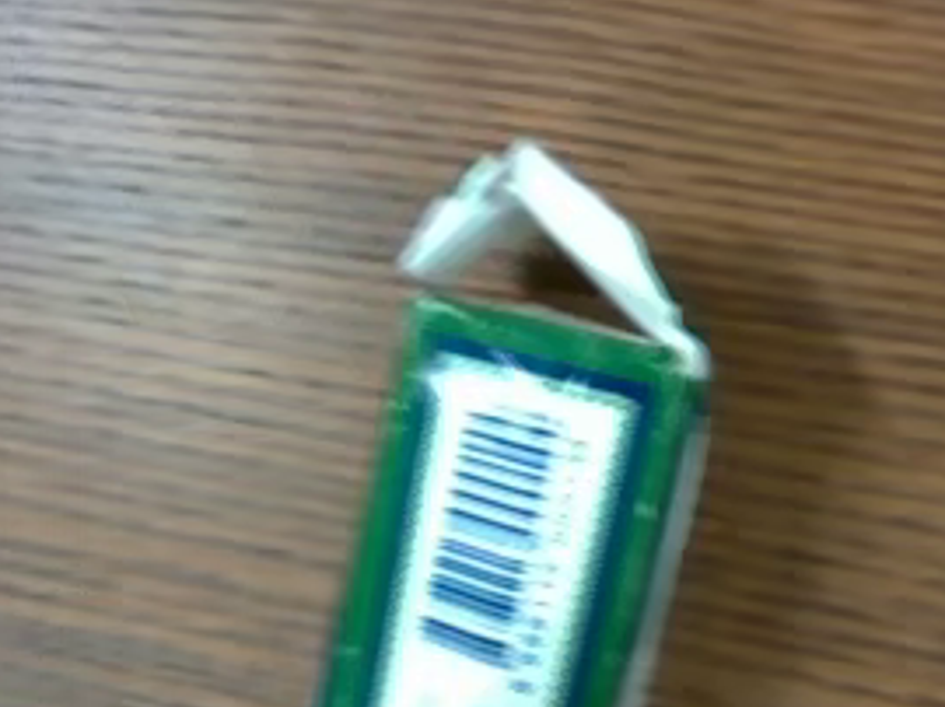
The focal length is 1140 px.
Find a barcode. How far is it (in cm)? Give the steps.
Position in the image: (512, 439)
Edges: (463, 656), (516, 414)
Apparent span = sqrt((516 - 463)^2 + (656 - 414)^2) = 248 px
Physical span: about 2.5 cm
Depth = focal length * physical span / apparent span = 1140 * 2.5 / 248 = 11.5 cm
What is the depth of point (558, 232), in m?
0.12
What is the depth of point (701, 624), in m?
0.13
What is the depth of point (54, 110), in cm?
14.0
